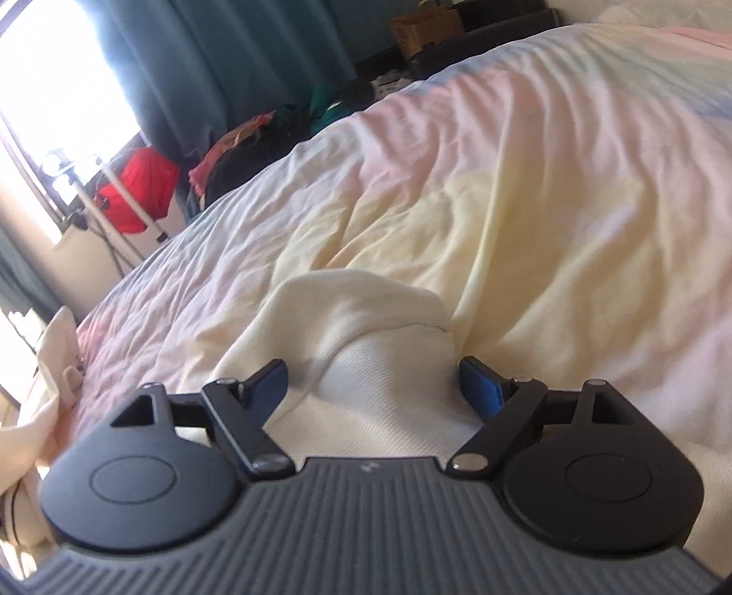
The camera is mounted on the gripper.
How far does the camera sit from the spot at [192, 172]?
around 112.5 centimeters
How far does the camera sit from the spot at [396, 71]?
around 128.8 centimeters
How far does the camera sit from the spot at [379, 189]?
around 32.4 centimeters
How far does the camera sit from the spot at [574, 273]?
around 17.0 centimeters
